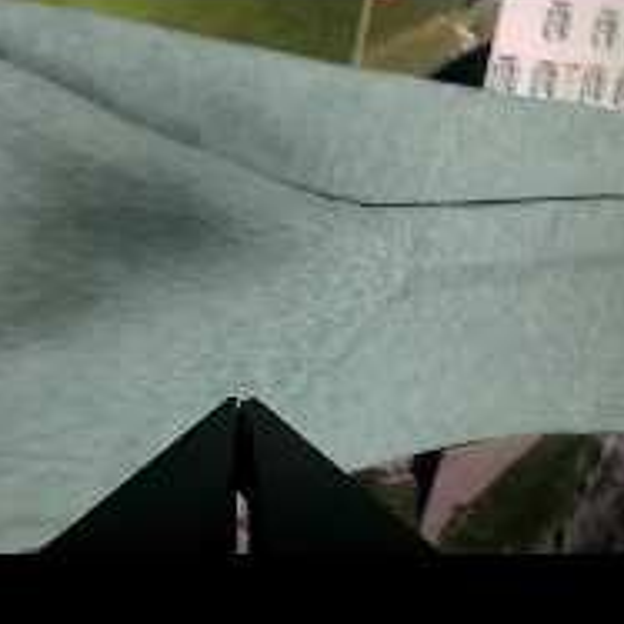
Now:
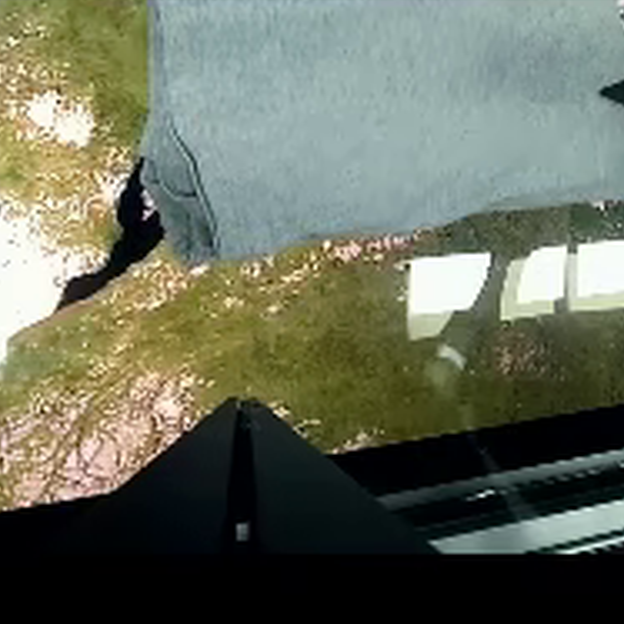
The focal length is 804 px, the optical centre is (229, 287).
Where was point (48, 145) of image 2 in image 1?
out of view
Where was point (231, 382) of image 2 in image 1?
out of view
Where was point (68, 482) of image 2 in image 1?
out of view
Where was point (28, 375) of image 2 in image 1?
out of view
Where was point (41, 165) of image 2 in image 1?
out of view
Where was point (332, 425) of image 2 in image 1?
out of view
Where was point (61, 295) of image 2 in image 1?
out of view
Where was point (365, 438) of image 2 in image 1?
out of view
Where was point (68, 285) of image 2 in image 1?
out of view
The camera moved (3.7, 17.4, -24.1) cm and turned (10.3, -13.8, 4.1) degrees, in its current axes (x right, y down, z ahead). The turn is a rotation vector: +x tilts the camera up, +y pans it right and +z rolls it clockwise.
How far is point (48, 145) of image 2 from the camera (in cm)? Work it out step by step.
Match in image 1: out of view, so can't triangulate
Depth by eye ≈ 47.9 cm
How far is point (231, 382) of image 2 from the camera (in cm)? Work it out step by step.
Match in image 1: out of view, so can't triangulate
Depth by eye ≈ 53.3 cm
